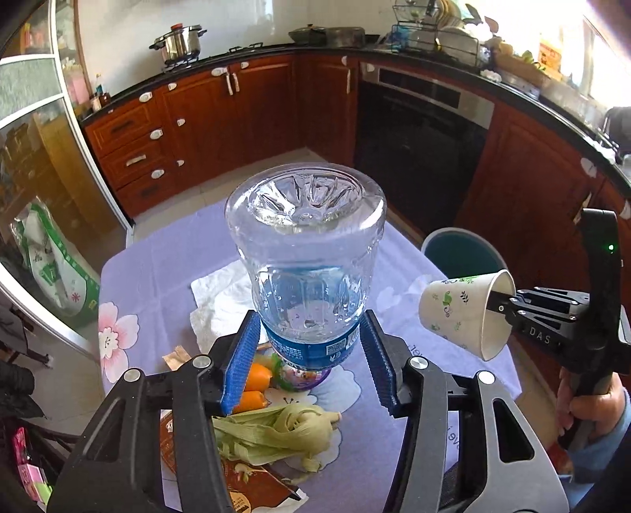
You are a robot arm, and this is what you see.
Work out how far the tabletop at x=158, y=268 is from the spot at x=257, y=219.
0.417 metres
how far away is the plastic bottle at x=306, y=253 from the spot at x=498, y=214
0.772 metres
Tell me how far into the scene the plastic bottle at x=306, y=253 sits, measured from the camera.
0.075 metres
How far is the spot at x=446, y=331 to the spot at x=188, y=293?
0.365 metres
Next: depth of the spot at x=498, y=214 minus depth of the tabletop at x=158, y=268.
0.167 metres
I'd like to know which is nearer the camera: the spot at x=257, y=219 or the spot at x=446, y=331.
The spot at x=257, y=219
